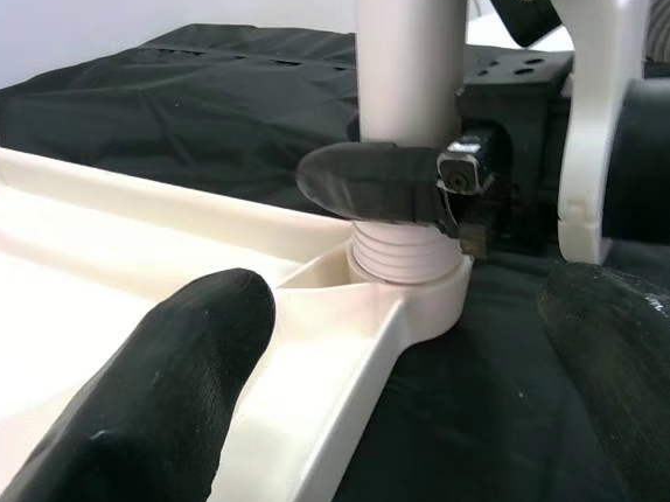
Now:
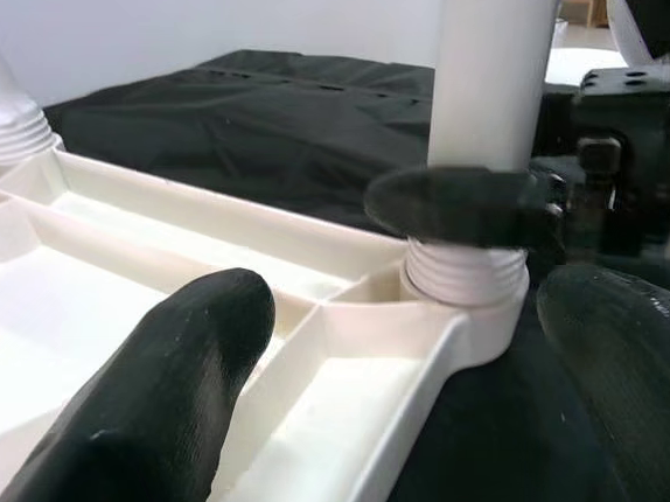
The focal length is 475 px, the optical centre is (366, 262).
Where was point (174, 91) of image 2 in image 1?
[120, 73]
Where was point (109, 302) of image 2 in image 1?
[58, 305]
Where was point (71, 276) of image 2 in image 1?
[17, 279]
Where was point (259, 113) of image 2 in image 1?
[211, 94]
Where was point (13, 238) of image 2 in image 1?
out of view
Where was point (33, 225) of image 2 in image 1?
out of view
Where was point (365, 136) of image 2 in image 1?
[322, 112]
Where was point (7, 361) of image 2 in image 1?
out of view
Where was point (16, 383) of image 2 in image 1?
out of view
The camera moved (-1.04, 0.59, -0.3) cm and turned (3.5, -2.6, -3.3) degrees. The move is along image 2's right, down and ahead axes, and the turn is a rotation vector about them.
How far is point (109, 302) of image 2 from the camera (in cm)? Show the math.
In image 1: (58, 305)
Lens distortion: small
With the camera's turn undone = (58, 305) rotated by (-3.5, 2.6, 3.3) degrees = (83, 316)
Shift in x = 83 - 109 = -26 px
Pixels from centre = 83 - 366 = -283 px
Depth = (focal length · move right - pixels from centre · move ahead) / shift = (475 · (-1.04) - (-283) · (-0.3)) / (-26) = (-494 - 84.9) / (-26) = -578.9 / (-26) = 22.3 cm
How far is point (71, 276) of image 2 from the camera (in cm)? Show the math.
In image 1: (17, 279)
Lens distortion: small
With the camera's turn undone = (17, 279) rotated by (-3.5, 2.6, 3.3) degrees = (47, 288)
Shift in x = 47 - 71 = -24 px
Pixels from centre = 47 - 366 = -319 px
Depth = (focal length · move right - pixels from centre · move ahead) / shift = (475 · (-1.04) - (-319) · (-0.3)) / (-24) = (-494 - 95.7) / (-24) = -589.7 / (-24) = 24.6 cm
